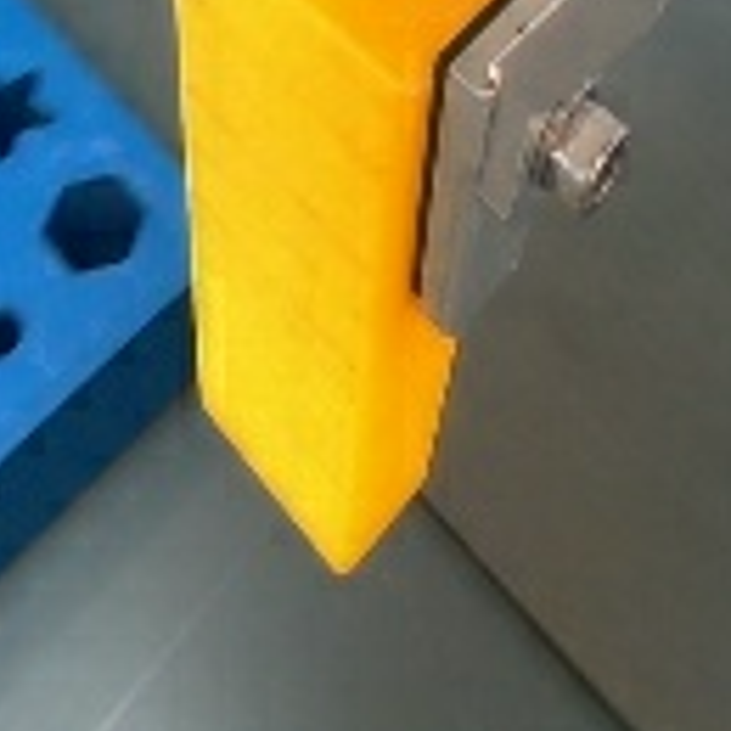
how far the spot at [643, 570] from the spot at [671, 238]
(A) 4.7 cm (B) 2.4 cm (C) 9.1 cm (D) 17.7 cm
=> C
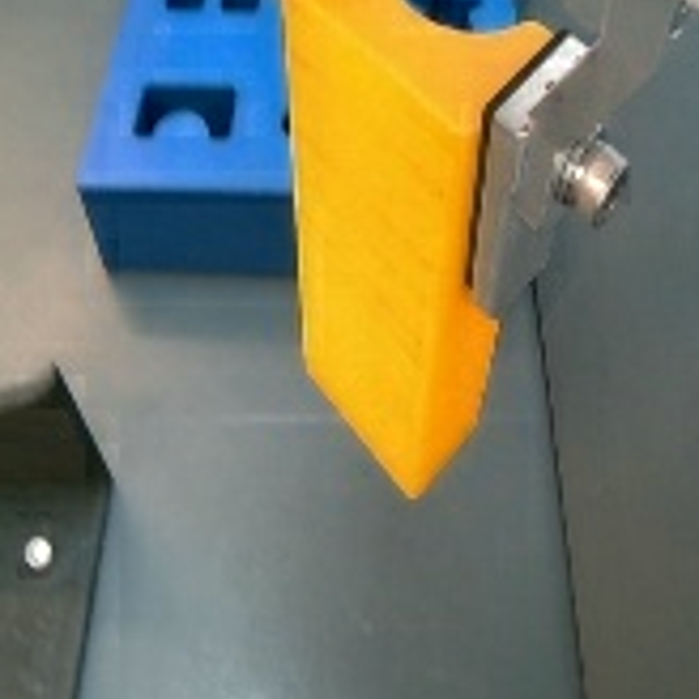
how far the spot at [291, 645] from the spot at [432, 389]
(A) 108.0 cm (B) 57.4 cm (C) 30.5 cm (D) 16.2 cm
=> D
